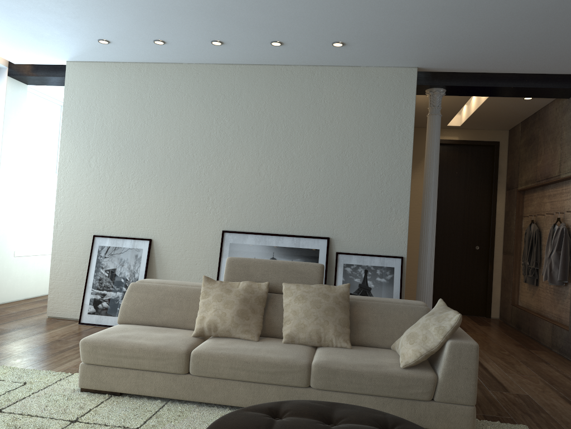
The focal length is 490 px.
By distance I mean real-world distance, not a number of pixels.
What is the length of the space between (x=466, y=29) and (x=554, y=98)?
2519 mm

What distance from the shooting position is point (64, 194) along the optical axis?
226 inches

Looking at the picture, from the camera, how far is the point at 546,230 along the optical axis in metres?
6.36

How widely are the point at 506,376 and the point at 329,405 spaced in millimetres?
2759

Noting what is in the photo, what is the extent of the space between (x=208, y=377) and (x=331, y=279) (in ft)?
7.69

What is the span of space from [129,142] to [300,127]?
1.98m

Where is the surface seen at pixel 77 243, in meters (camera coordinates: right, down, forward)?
(-2.40, 0.33, 5.70)

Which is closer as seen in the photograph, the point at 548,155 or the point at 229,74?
the point at 229,74

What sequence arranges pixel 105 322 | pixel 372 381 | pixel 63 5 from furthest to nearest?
pixel 105 322
pixel 63 5
pixel 372 381

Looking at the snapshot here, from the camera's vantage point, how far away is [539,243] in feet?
21.3

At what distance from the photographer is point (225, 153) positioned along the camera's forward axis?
5.50 meters

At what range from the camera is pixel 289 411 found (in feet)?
7.47

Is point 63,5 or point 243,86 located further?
point 243,86

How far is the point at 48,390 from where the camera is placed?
331cm

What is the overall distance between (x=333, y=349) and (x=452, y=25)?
9.35 ft

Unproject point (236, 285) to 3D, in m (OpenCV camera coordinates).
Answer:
(-0.37, 0.54, 3.77)

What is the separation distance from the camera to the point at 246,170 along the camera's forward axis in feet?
17.9

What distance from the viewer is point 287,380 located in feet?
10.2

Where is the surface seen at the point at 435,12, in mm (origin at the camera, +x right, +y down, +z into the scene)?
(1201, -1611, 3952)

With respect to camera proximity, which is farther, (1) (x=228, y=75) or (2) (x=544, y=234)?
(2) (x=544, y=234)

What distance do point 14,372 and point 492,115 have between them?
6.51 metres

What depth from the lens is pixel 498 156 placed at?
25.9ft

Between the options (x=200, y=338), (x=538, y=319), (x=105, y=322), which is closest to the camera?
(x=200, y=338)
